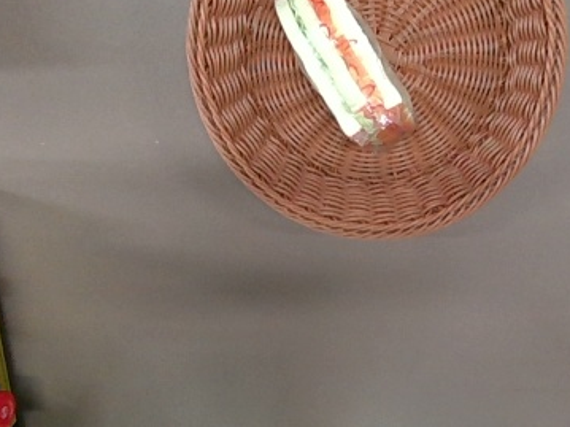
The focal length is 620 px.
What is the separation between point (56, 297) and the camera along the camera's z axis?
64.9cm

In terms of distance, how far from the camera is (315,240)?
1.953ft

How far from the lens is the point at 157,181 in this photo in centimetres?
59.9

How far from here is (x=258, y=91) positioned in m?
0.550

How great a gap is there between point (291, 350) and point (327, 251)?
11.7 centimetres

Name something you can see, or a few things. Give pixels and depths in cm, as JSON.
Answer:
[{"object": "sandwich", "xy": [343, 57], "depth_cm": 44.6}, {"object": "round reddish-brown wicker basket", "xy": [473, 119], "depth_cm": 53.0}]

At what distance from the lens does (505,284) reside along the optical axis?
583 millimetres

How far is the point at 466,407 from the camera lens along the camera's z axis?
62.9cm

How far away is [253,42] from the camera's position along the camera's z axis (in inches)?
21.22

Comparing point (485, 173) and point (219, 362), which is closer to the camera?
point (485, 173)

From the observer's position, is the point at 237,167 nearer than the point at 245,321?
Yes

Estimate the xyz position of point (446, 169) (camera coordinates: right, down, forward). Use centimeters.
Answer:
(14.4, -4.0, 53.9)

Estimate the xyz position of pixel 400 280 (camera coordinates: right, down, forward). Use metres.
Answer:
(0.114, 0.066, 0.596)

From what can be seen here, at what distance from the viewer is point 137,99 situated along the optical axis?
0.578m

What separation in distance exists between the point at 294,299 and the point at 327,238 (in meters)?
0.073

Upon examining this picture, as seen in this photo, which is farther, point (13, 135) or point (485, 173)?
point (13, 135)

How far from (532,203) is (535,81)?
0.125 m

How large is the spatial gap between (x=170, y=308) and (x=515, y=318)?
0.349m
